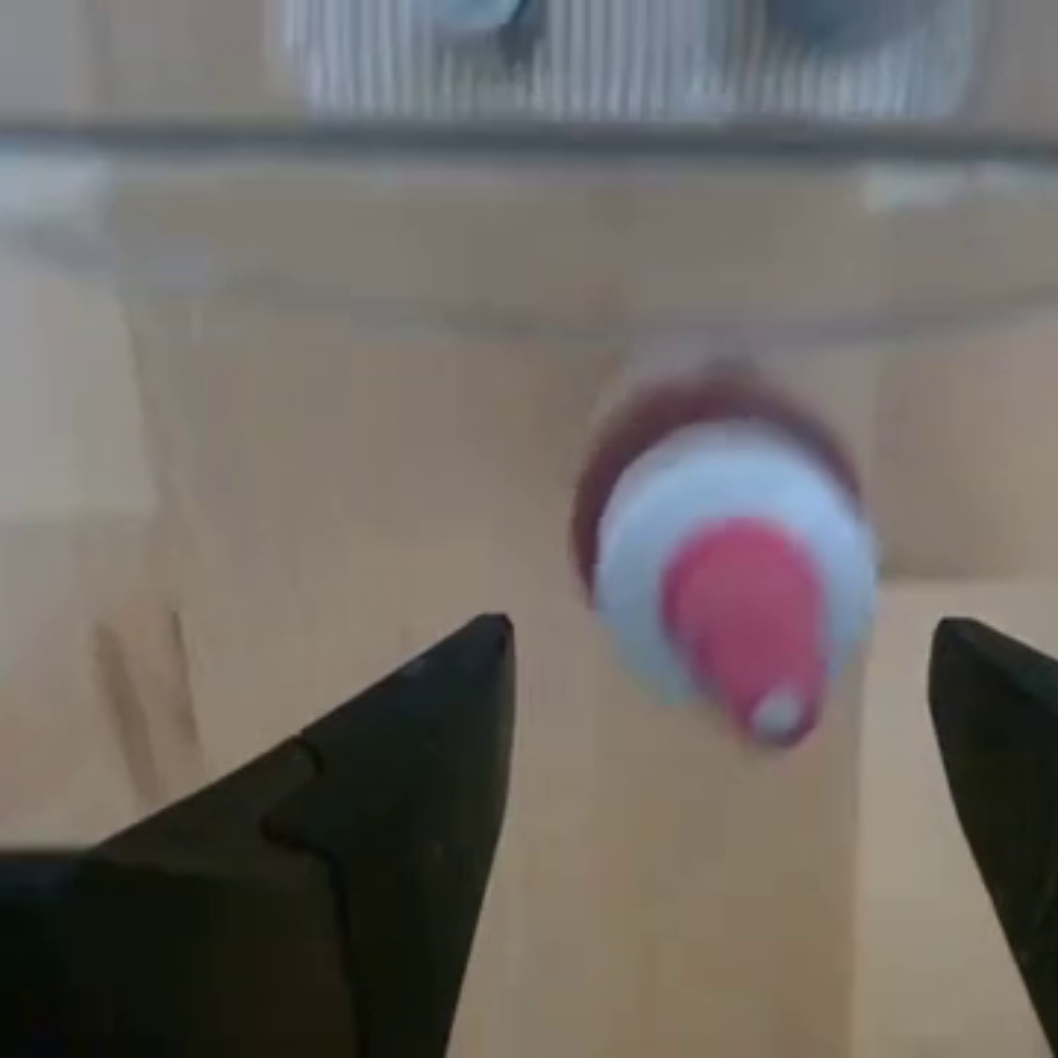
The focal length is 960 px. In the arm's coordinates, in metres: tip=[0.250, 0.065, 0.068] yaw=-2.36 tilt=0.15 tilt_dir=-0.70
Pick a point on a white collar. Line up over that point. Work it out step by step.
White collar: at (639, 559)
Where the gripper would land: (689, 537)
Error right in the image ≈ -0.010 m
Error up in the image ≈ 0.018 m (measured in the arm's xy plane; from this camera angle, the point appears below the landing spot)
Image right, in the arm's axes = (cos(yaw), sin(yaw)) = (cos(-2.36), sin(-2.36)) = (-0.710, -0.704)
Image up, in the arm's axes = (-sin(yaw), cos(yaw)) = (0.704, -0.710)
Move = error right × image right + error up × image up = -0.010 × (-0.710, -0.704) + 0.018 × (0.704, -0.710) = (0.020, -0.006) m
Goal = tip + move = (0.250, 0.065) + (0.020, -0.006) = (0.270, 0.059) m
Length of the move = √(0.020² + (-0.006)²) = 0.021 m
Already lined up (within 0.02 m)? 0.021 ≥ 0.02, so no
